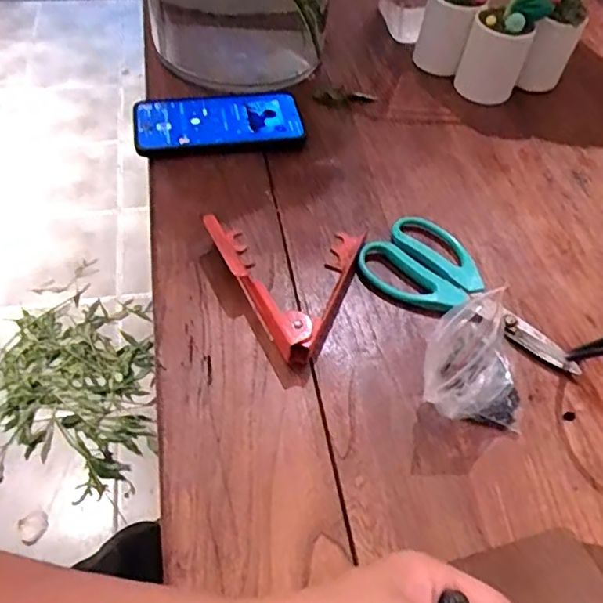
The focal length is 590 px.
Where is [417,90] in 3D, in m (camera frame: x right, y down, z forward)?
(0.130, -0.235, 0.658)

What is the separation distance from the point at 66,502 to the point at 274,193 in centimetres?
90.4

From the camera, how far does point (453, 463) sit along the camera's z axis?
386 millimetres

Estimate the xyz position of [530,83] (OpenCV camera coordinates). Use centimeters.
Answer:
(25.4, -24.2, 65.5)

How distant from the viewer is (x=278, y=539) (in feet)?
1.134

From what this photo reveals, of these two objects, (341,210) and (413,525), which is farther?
(341,210)

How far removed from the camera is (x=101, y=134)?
2054 millimetres

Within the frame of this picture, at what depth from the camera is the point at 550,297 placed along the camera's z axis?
48.4 centimetres

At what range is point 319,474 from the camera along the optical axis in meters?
0.371

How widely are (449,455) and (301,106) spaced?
0.381m

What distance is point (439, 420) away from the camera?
0.404 m

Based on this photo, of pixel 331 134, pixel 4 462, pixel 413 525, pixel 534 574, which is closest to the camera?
pixel 534 574

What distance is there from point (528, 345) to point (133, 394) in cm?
102.8

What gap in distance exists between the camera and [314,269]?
47.6 centimetres

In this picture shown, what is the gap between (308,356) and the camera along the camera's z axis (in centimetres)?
41.4

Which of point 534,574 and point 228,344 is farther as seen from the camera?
point 228,344

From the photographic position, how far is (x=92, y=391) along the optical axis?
131.3 centimetres

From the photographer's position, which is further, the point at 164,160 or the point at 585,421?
the point at 164,160

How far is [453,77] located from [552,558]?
0.524 meters

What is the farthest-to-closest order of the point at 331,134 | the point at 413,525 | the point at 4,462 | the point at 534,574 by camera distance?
the point at 4,462 > the point at 331,134 > the point at 413,525 > the point at 534,574

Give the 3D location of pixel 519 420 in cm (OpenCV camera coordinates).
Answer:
(15.1, 8.2, 41.0)

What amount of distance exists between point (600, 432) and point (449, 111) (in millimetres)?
375

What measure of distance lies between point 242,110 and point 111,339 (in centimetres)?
93.6
